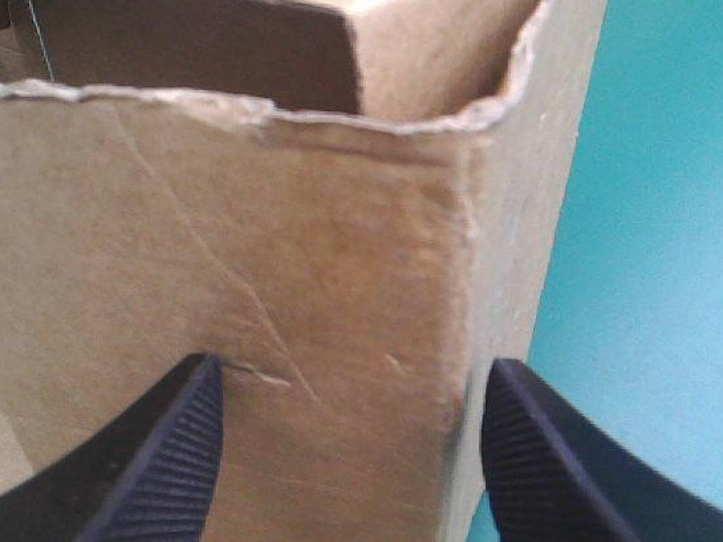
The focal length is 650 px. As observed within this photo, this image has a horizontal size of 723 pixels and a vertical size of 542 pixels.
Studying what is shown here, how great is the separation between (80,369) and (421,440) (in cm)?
7.6

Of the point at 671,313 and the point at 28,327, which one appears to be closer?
the point at 28,327

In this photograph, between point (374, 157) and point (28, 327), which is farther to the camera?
point (28, 327)

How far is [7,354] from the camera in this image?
0.493ft

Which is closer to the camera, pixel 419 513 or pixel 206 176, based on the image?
pixel 206 176

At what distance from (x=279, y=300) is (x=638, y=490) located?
57 millimetres

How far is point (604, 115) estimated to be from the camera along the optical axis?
0.326 m

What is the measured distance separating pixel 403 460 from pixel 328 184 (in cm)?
5.8

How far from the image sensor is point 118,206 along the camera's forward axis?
0.344ft

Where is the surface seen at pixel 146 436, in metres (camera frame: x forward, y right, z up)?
(0.089, -0.029, -0.022)

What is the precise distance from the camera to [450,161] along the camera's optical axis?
80 mm

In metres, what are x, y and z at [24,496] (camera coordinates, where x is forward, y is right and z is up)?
(0.075, -0.038, -0.025)

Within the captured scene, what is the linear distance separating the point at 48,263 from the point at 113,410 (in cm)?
4.2

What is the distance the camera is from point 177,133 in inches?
3.59

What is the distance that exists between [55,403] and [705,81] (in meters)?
0.320

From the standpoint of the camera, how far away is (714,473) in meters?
0.239

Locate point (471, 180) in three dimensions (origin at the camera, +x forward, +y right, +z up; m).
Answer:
(0.082, 0.014, 0.011)

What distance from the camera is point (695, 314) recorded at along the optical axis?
0.881ft

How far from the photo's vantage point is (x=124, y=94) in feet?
0.297

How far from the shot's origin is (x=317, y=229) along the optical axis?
9.4 cm

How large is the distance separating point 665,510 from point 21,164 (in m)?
0.104

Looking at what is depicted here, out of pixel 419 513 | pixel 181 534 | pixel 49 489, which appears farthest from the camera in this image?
pixel 419 513

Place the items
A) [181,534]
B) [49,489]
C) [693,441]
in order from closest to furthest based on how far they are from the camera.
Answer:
1. [49,489]
2. [181,534]
3. [693,441]
